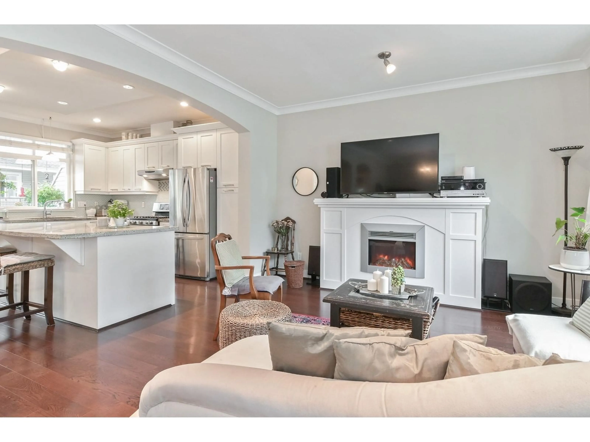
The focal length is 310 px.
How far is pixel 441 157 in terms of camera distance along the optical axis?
407 cm

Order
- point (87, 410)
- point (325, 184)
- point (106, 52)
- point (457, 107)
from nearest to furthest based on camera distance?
point (87, 410) → point (106, 52) → point (457, 107) → point (325, 184)

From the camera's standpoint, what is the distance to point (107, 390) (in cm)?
196

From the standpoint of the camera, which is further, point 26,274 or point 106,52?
point 26,274

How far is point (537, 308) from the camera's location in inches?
130

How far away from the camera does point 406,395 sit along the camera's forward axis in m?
0.78

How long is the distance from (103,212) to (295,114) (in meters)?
4.92

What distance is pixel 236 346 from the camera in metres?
1.74

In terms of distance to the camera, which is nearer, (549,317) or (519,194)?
(549,317)

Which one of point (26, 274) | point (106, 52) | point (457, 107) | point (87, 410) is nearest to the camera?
point (87, 410)

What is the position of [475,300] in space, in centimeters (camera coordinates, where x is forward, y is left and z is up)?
(358, -208, -92)

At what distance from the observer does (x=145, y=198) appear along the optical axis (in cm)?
689

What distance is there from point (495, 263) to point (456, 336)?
3064 millimetres

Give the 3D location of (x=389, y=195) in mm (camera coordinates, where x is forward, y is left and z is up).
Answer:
(4383, -1337, 363)

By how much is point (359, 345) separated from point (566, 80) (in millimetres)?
4236

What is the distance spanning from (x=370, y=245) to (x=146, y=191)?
4.71 meters

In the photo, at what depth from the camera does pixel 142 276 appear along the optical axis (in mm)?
3348

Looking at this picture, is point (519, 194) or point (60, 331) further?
point (519, 194)

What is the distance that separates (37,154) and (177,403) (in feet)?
22.8

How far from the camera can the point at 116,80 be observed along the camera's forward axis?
364cm

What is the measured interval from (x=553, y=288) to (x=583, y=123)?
6.12ft

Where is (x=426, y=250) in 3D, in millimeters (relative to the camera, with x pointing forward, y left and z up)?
(3865, -1634, -366)

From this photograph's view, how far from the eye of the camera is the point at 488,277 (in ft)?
11.7
